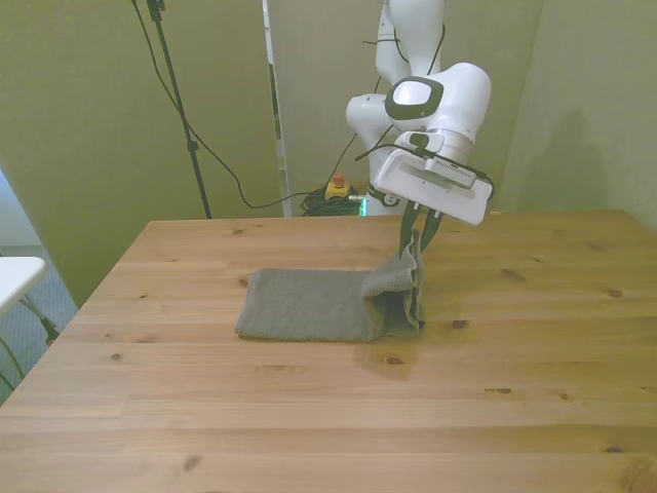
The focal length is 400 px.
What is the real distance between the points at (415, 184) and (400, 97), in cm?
15.7
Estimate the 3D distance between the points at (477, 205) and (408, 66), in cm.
34.5
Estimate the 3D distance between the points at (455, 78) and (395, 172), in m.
0.187
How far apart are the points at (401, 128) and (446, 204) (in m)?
0.166
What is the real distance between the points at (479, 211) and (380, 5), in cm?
44.2
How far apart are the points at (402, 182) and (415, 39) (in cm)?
32.7
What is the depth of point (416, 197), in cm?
67.9
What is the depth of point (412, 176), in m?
0.677
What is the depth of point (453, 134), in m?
0.659
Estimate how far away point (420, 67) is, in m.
0.821
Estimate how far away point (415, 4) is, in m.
0.746
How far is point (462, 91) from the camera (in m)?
0.664
